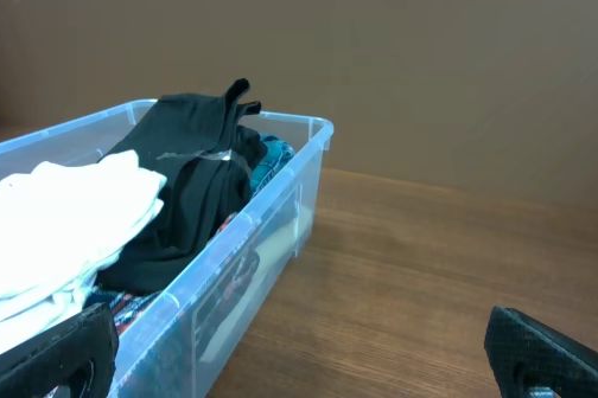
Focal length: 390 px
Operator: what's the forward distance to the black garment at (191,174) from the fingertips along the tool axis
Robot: roughly 22 cm
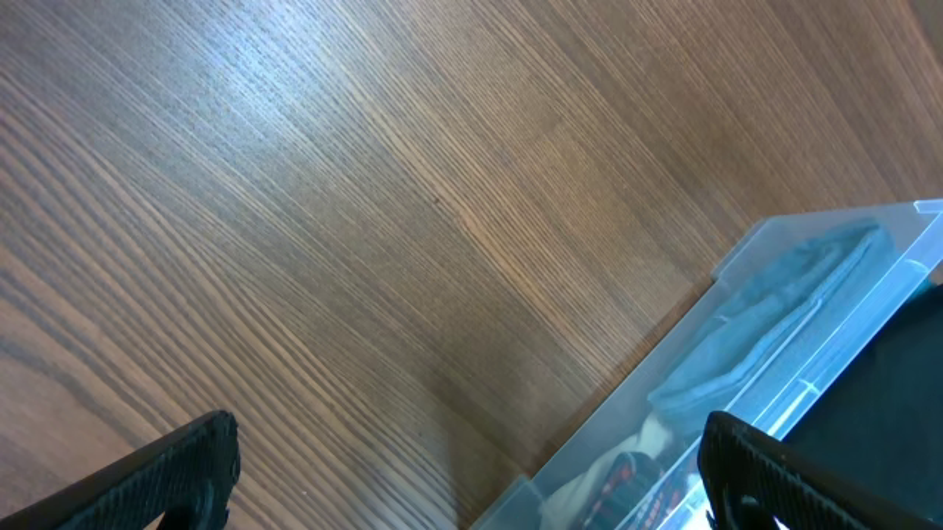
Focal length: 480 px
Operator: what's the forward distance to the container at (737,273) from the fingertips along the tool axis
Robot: roughly 23 cm
